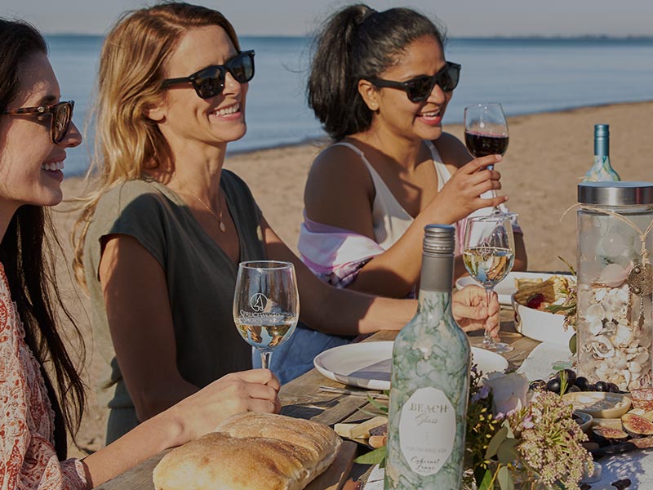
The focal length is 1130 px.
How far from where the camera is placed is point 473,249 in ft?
9.02

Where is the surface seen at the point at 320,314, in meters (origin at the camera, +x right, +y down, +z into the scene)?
(-0.02, 0.23, 3.81)

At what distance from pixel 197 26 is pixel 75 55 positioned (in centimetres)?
6779

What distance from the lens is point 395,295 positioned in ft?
13.8

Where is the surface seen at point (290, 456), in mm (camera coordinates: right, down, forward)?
(-58, 357, 1937)

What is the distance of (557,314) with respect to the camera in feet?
9.87

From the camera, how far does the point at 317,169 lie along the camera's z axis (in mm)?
4563

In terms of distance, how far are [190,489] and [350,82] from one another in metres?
3.08

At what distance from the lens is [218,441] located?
6.55 feet

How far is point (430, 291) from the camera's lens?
5.13 ft

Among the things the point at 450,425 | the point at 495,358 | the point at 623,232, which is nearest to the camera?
the point at 450,425

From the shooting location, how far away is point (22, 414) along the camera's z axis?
222 centimetres

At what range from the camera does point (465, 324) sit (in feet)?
10.6

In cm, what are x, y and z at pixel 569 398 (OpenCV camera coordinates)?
(48, 31, 223)

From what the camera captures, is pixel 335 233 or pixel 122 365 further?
pixel 335 233

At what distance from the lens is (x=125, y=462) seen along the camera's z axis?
2.30 m

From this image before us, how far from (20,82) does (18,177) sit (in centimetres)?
21

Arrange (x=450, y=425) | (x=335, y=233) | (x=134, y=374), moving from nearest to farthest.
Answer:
(x=450, y=425) < (x=134, y=374) < (x=335, y=233)

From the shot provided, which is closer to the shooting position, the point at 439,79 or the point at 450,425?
the point at 450,425

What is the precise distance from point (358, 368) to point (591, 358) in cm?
59

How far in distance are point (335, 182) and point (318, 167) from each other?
99 mm

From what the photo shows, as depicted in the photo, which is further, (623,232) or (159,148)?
(159,148)

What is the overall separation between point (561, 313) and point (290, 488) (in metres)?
1.36
